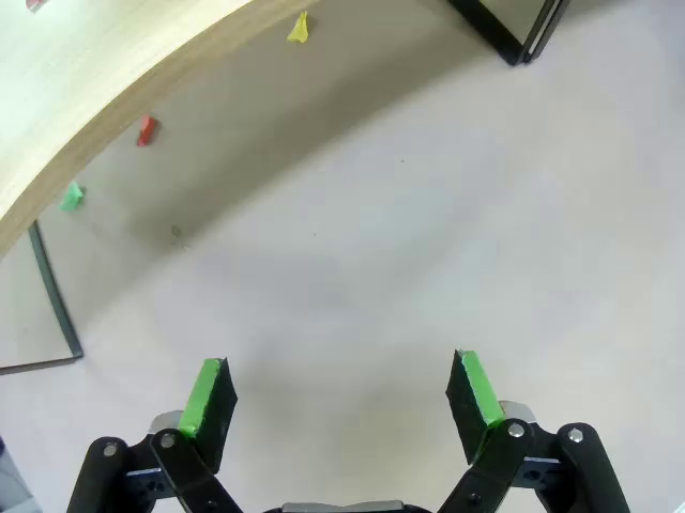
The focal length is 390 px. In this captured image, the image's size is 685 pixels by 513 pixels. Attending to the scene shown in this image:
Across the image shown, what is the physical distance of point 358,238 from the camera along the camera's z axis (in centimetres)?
25.7

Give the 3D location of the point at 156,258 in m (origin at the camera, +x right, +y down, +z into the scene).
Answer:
(-0.130, -0.005, 0.266)

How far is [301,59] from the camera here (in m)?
0.270

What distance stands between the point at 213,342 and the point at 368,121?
190mm

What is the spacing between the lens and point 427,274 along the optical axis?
253 mm

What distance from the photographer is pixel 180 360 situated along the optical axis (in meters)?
0.259

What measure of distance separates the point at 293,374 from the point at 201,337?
7.0cm

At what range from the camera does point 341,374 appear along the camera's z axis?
252 millimetres

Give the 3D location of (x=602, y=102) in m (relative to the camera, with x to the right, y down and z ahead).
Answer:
(0.228, -0.138, 0.253)

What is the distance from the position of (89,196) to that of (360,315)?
0.237 metres

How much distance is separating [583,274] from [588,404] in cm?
9.9

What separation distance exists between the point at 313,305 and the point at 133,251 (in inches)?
5.63

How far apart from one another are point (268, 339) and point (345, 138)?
14.9cm

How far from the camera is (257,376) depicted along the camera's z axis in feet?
0.835

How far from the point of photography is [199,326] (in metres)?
0.260

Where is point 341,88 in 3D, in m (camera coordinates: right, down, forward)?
(0.006, -0.130, 0.266)

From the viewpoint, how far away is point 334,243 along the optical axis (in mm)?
258

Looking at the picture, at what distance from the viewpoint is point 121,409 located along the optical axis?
0.259 m
